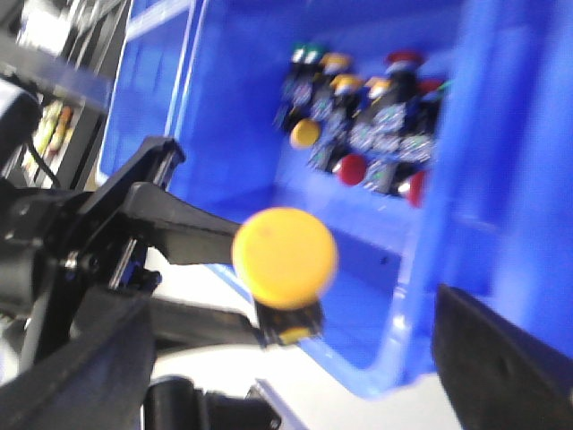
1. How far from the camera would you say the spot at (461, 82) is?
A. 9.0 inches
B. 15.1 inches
A
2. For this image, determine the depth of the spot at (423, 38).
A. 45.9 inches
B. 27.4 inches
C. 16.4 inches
C
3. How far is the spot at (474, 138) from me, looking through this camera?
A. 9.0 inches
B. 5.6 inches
A
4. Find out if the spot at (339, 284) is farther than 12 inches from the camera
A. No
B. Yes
B
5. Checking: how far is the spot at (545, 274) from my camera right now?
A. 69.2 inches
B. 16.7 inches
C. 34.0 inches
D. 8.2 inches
D
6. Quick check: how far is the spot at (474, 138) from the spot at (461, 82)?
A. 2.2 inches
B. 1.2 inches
B
